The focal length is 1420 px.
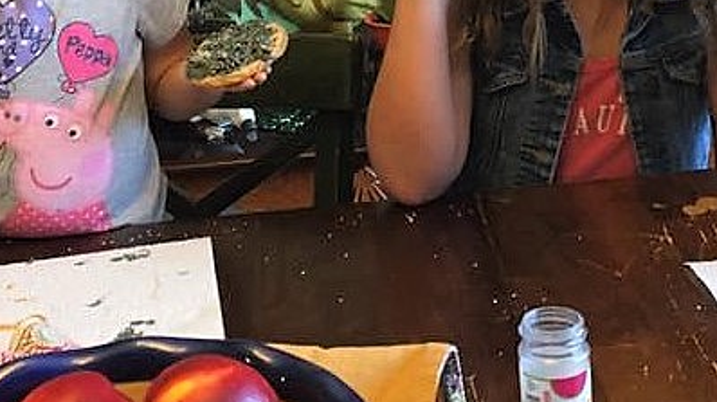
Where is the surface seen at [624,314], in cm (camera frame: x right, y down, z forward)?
(23, 10, 122)

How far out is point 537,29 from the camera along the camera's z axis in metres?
1.67

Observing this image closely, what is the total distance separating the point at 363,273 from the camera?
137cm

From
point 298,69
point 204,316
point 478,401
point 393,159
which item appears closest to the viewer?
point 478,401

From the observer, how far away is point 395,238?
4.76 ft

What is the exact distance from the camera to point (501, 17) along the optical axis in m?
1.69

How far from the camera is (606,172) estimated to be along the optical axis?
170cm

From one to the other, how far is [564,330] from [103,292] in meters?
0.53

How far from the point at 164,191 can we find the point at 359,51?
312mm

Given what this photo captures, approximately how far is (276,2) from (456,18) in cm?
116

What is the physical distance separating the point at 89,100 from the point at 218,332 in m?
0.51

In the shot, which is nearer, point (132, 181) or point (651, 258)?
point (651, 258)

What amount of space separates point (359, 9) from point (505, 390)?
1749 millimetres

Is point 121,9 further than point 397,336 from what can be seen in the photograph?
Yes

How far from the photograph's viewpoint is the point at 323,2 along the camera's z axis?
2762 millimetres

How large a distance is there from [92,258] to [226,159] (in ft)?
4.18

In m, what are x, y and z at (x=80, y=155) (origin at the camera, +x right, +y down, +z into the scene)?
(-0.32, -0.05, 1.66)

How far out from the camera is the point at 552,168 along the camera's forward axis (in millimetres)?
1697

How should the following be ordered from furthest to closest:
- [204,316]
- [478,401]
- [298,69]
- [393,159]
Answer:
[298,69] > [393,159] > [204,316] > [478,401]

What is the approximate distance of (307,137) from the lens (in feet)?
6.35

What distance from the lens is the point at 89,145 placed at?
1.67 metres

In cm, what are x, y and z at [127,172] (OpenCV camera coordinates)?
(-27, -3, 170)

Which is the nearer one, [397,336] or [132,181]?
[397,336]
